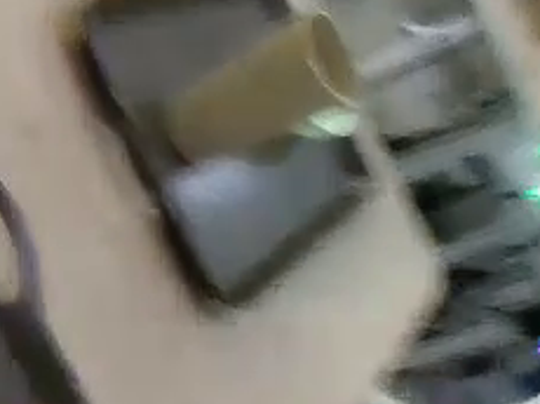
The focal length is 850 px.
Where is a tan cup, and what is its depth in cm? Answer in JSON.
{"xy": [289, 83], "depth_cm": 65.1}
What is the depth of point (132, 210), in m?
0.645
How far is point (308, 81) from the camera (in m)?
0.646
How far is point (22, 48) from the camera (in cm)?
59.3
